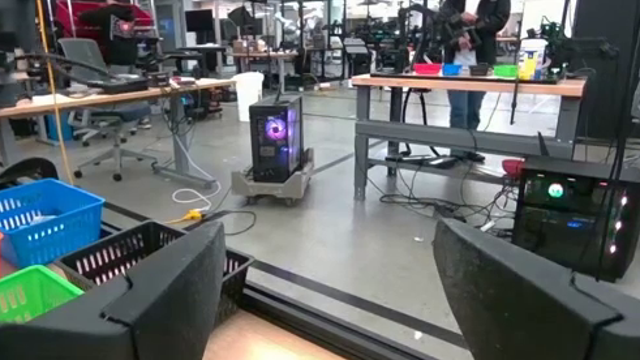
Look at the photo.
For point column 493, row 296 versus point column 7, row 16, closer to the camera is point column 493, row 296.
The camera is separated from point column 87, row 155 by 319.7 cm.
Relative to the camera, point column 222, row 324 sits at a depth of 37.4 cm.
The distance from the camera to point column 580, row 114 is 185.4 cm.
